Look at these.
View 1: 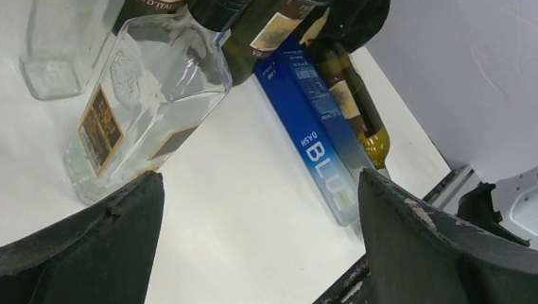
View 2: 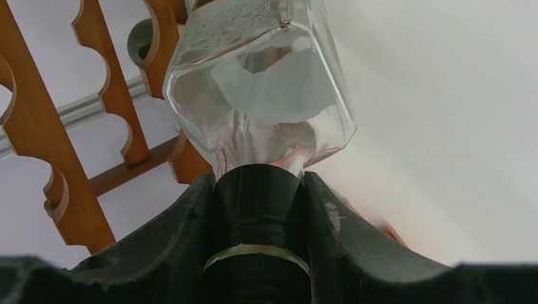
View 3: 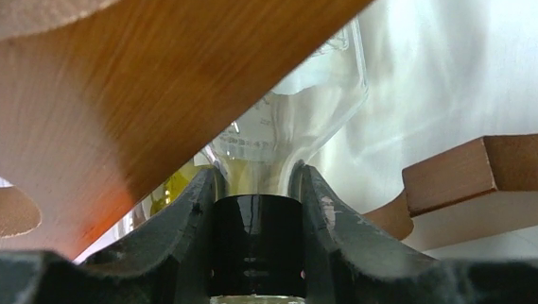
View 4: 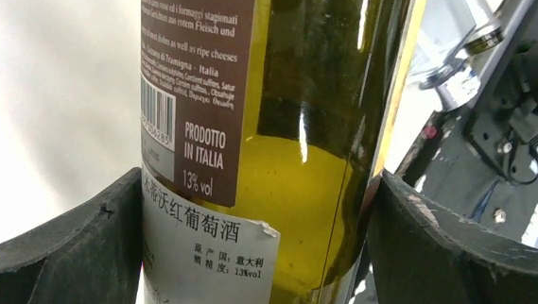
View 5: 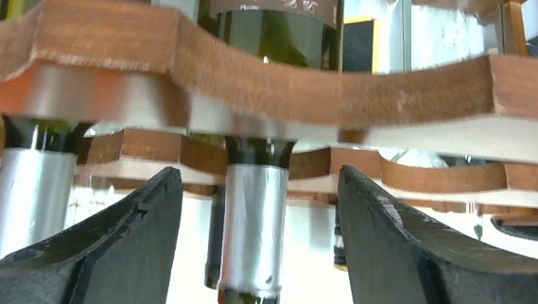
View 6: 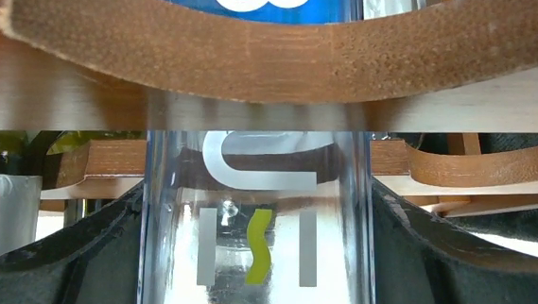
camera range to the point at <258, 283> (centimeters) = 10.0
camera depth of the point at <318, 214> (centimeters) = 10.3
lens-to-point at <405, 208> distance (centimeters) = 10.4
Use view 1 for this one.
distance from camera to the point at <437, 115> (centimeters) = 86.5
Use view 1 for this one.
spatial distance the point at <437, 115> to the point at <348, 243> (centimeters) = 44.8
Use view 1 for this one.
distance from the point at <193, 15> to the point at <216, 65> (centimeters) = 4.2
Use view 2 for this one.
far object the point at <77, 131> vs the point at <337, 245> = point at <77, 131>
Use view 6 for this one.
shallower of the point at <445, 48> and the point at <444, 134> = point at <445, 48>
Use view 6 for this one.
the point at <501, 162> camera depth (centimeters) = 18.3
